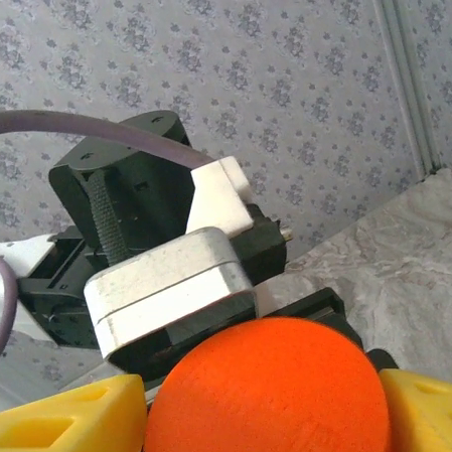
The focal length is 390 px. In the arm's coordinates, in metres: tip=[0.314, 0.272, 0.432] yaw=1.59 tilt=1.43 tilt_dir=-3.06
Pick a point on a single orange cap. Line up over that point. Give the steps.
Single orange cap: at (270, 403)
Spot straight below the gripper: (260, 390)
Gap right in the image: about 0.007 m
Gap up in the image: about -0.013 m
Image right, in the arm's axes = (cos(yaw), sin(yaw)) = (cos(1.59), sin(1.59)) = (-0.019, 1.000)
Image up, in the arm's axes = (-sin(yaw), cos(yaw)) = (-1.000, -0.019)
Move = gap right * image right + gap up * image up = 0.007 * (-0.019, 1.000) + (-0.013) * (-1.000, -0.019) = (0.013, 0.007) m
New position = tip + move = (0.314, 0.272) + (0.013, 0.007) = (0.327, 0.279) m
Distance to move = sqrt(0.013^2 + 0.007^2) = 0.015 m
Already lined up (within 0.02 m)? 0.015 < 0.02, so yes
